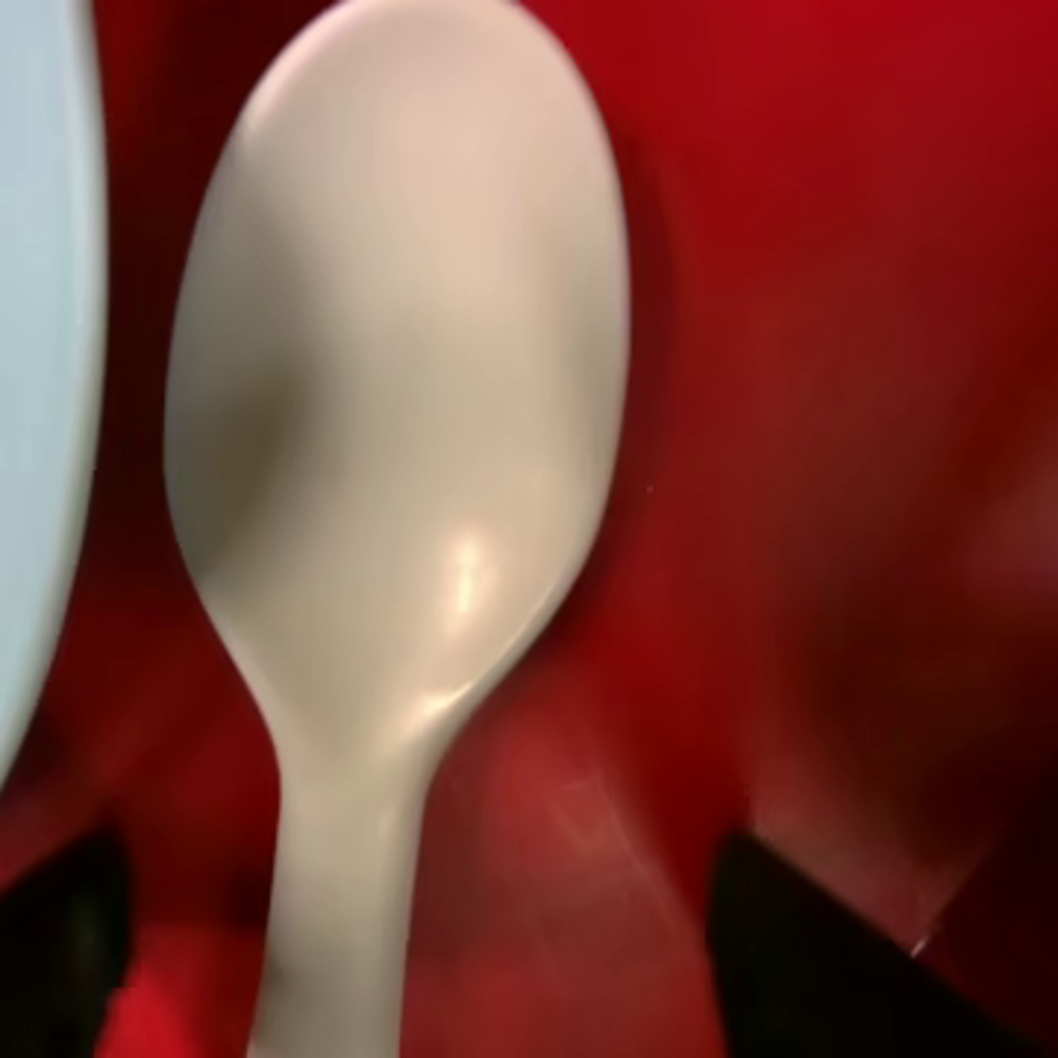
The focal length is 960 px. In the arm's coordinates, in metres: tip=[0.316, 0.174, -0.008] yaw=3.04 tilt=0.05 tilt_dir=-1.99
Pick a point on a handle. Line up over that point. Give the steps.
Handle: pixel (327, 1015)
Spot straight below the gripper: (412, 876)
Offset right in the picture ≈ -0.007 m
Offset up in the picture ≈ -0.008 m
Picture right, in the arm's axes = (cos(yaw), sin(yaw)) = (cos(3.04), sin(3.04)) = (-0.995, 0.101)
Picture up, in the arm's axes = (-sin(yaw), cos(yaw)) = (-0.101, -0.995)
Move = offset right × picture right + offset up × picture up = -0.007 × (-0.995, 0.101) + (-0.008) × (-0.101, -0.995) = (0.008, 0.007) m
Target = tip + move = (0.316, 0.174) + (0.008, 0.007) = (0.324, 0.181) m
Distance to move = √(0.008² + 0.007²) = 0.011 m
Lined up to begin with (within 0.02 m)? 0.011 < 0.02, so yes
